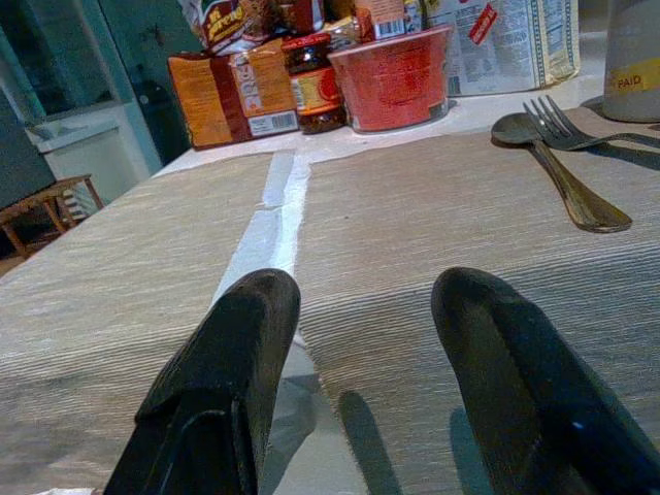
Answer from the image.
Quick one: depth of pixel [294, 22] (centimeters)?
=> 49.8 centimeters
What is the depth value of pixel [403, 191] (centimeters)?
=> 25.2 centimeters
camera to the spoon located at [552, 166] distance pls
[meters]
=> 0.226 meters
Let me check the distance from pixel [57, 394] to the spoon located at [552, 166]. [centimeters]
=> 26.4 centimeters
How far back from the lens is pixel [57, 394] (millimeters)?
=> 173 millimeters
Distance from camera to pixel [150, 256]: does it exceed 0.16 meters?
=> yes
